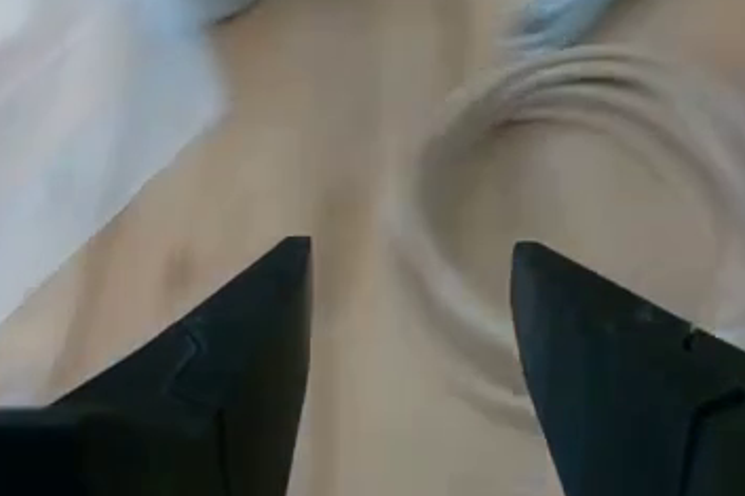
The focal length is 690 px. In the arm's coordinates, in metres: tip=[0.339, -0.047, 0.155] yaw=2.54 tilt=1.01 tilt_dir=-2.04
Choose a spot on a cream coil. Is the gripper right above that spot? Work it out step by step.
Cream coil: pixel (598, 184)
Where the gripper would land: (477, 473)
Offset right in the picture ≈ 0.058 m
Offset up in the picture ≈ 0.101 m
Picture right, in the arm's axes = (cos(yaw), sin(yaw)) = (cos(2.54), sin(2.54)) = (-0.824, 0.566)
Picture up, in the arm's axes = (-sin(yaw), cos(yaw)) = (-0.566, -0.824)
Move = offset right · picture right + offset up · picture up = 0.058 · (-0.824, 0.566) + 0.101 · (-0.566, -0.824) = (-0.105, -0.050) m
New position = tip + move = (0.339, -0.047) + (-0.105, -0.050) = (0.234, -0.097) m
Length of the move = √((-0.105)² + (-0.050)²) = 0.116 m
Lined up (within 0.02 m)? 0.116 ≥ 0.02, so no
